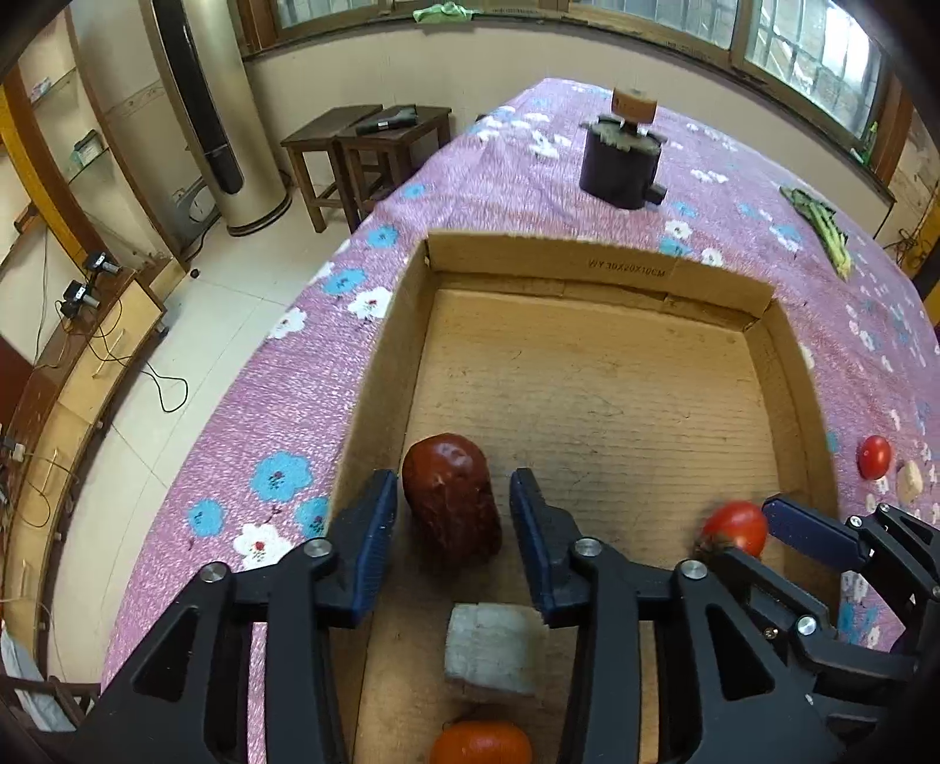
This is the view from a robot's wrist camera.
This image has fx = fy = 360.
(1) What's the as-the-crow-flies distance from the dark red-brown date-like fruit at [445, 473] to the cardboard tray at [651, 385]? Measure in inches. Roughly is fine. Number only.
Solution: 4
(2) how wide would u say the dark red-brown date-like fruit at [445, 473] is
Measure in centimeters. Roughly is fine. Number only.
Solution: 3
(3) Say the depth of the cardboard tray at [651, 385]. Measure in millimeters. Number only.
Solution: 154
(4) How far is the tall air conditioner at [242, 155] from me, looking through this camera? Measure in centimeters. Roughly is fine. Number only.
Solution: 118
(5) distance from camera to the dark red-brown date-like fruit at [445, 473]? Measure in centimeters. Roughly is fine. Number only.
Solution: 11
